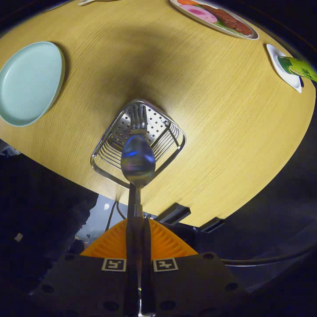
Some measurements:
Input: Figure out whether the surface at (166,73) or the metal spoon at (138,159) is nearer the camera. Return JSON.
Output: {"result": "metal spoon at (138,159)"}
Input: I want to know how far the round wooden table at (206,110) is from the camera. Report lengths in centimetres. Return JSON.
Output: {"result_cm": 22.1}
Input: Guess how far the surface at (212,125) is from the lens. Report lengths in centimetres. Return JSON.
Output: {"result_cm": 23.4}
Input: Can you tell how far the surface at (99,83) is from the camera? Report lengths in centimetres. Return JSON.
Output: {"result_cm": 19.2}
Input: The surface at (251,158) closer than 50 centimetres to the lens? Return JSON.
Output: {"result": true}
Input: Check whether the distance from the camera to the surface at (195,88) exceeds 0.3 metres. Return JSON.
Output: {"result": false}
